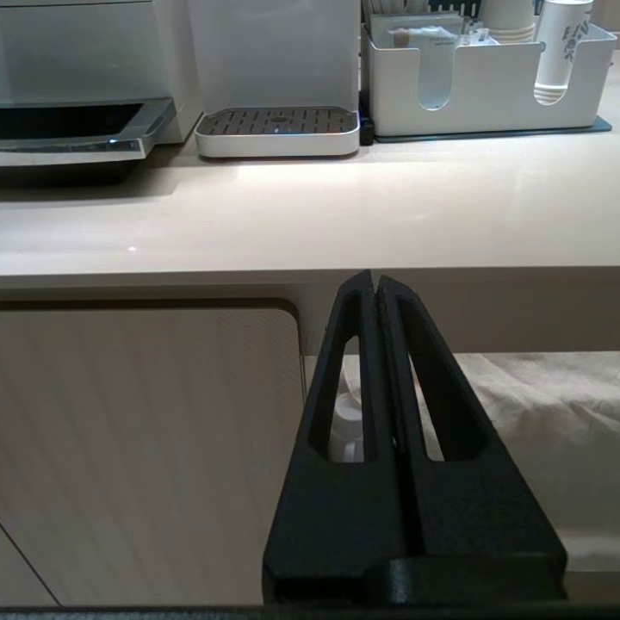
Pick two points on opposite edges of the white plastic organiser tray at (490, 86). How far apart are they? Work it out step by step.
Actual size ≈ 9.4 cm
Edges: (489, 45), (493, 130)
Apparent size = √((493 − 489)² + (130 − 45)²) = 85 px
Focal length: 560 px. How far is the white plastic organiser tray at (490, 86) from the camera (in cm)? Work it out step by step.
Distance from the camera = focal length × actual size / apparent size = 560 × 9.4 / 85 = 61.9 cm
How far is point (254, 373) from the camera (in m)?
0.534
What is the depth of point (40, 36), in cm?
59.4
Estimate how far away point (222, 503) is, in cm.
67.5
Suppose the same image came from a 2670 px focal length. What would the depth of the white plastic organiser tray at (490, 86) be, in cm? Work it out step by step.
Distance from the camera = focal length × actual size / apparent size = 2670 × 9.4 / 85 = 295.3 cm
